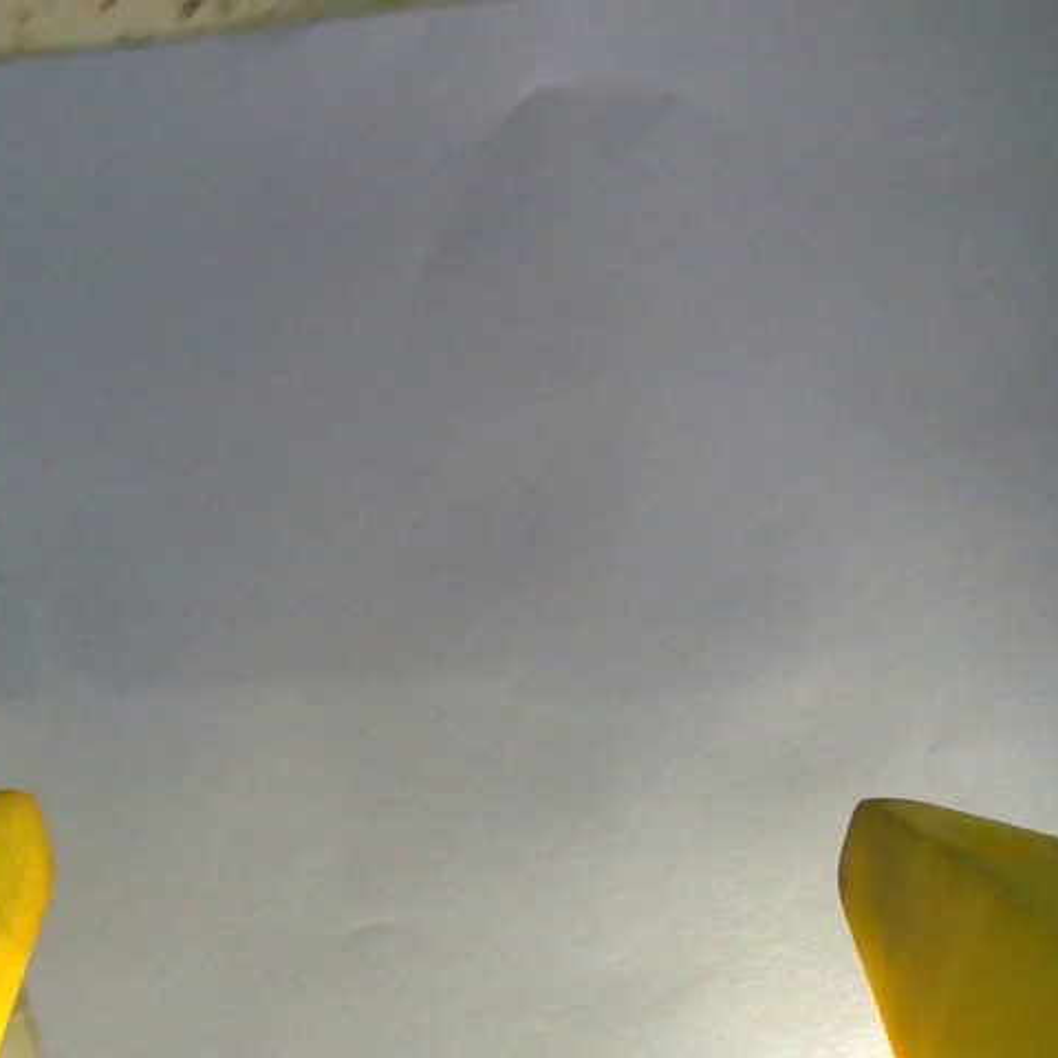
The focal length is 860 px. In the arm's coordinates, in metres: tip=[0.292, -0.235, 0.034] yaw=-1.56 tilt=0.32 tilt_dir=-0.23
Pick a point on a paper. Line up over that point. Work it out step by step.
Paper: at (510, 457)
Spot straight below the gripper: (428, 749)
Offset right in the picture ≈ 0.010 m
Offset up in the picture ≈ 0.040 m
Picture right, in the arm's axes = (cos(yaw), sin(yaw)) = (cos(-1.56), sin(-1.56)) = (0.011, -1.000)
Picture up, in the arm's axes = (-sin(yaw), cos(yaw)) = (1.000, 0.011)
Move = offset right × picture right + offset up × picture up = 0.010 × (0.011, -1.000) + 0.040 × (1.000, 0.011) = (0.040, -0.010) m
Goal = tip + move = (0.292, -0.235) + (0.040, -0.010) = (0.332, -0.245) m
Distance to move = √(0.040² + (-0.010)²) = 0.041 m
Lined up before moving (within 0.02 m)? 0.041 ≥ 0.02, so no
